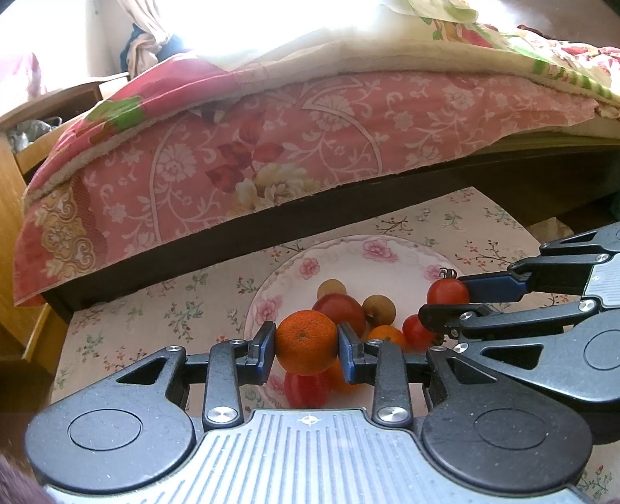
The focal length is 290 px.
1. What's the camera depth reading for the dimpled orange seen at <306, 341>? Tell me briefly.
Approximately 134 millimetres.
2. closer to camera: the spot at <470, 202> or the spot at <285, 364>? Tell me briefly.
The spot at <285, 364> is the nearer one.
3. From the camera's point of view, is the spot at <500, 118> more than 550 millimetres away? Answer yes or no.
No.
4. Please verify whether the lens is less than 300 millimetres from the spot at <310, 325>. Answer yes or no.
Yes.
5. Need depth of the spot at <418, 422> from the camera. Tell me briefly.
Depth: 59 millimetres.
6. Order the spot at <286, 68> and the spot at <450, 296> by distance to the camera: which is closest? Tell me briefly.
The spot at <450, 296> is closer.
